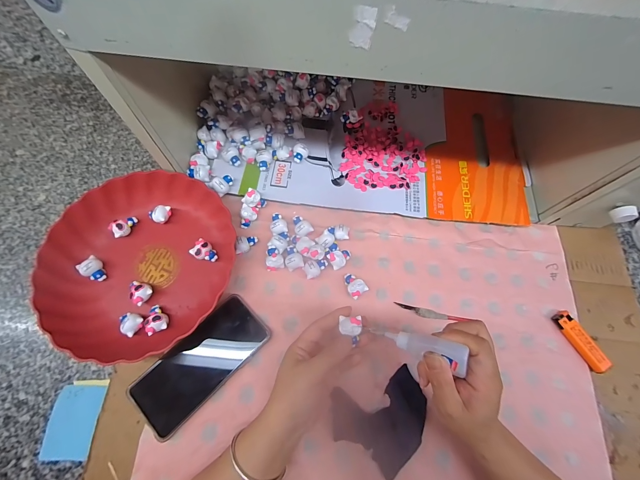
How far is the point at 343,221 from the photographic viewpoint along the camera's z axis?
415mm

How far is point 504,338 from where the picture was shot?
37.0 centimetres

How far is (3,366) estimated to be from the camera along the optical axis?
0.34 meters

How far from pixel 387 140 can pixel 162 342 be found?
446mm

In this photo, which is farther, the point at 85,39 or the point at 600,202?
the point at 600,202

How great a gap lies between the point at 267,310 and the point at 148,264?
18.1 centimetres

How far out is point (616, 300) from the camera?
0.39m

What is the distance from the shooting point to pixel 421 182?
0.44 metres

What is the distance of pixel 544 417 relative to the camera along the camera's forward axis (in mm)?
339

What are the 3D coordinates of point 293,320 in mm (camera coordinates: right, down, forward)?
(-37, 110, 373)

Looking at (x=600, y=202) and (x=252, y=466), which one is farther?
(x=600, y=202)

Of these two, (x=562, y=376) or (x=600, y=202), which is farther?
(x=600, y=202)

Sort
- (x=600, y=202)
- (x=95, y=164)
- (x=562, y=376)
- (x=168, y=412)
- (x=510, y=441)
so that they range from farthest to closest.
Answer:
(x=95, y=164)
(x=600, y=202)
(x=562, y=376)
(x=168, y=412)
(x=510, y=441)

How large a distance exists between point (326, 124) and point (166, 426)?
483 mm

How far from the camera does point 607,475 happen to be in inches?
12.50

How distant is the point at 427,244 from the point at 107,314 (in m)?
0.45

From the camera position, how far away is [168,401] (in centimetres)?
31.7

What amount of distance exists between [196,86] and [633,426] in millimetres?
746

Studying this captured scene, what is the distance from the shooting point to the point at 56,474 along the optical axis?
0.980ft

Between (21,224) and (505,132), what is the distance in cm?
78.5

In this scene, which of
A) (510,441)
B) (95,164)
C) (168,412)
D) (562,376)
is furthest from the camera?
(95,164)

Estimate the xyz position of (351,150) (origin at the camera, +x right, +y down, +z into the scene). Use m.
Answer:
(0.053, -0.150, 0.454)

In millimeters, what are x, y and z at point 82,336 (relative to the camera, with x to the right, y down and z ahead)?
(-281, 114, 322)
